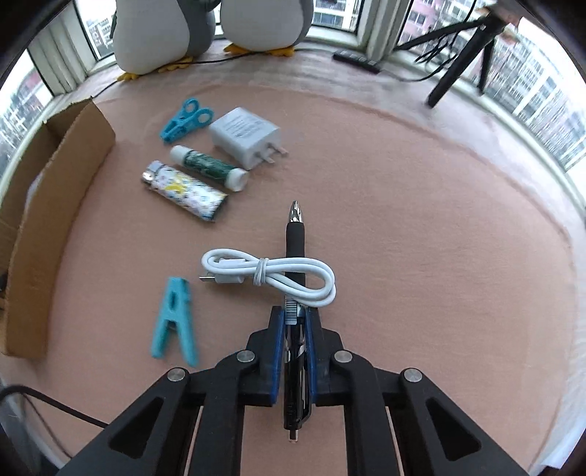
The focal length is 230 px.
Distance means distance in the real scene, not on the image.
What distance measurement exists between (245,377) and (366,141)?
0.195m

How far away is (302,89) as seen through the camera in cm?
19.6

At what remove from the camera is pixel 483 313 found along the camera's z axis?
0.137 meters

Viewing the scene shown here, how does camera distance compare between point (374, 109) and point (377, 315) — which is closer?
point (377, 315)

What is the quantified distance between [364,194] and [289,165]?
60 millimetres

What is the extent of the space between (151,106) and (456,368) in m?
0.399

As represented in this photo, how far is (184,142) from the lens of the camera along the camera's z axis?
16.7 cm

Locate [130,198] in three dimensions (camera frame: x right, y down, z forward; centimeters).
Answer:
(-13.8, -4.7, 15.0)

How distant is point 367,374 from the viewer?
6.4 centimetres

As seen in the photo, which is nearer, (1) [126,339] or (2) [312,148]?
(1) [126,339]

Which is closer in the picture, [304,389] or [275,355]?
[275,355]

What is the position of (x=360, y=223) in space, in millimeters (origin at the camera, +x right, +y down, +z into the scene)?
(46, -22, 152)

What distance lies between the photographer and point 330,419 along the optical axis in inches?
4.50

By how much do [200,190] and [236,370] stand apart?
0.119 meters

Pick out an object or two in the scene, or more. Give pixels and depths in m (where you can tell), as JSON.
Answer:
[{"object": "coiled white cable", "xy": [271, 275]}, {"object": "black pen", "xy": [295, 234], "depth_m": 0.131}]

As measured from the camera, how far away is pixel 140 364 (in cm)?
11.6

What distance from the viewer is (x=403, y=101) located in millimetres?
204

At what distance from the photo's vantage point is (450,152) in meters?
0.184
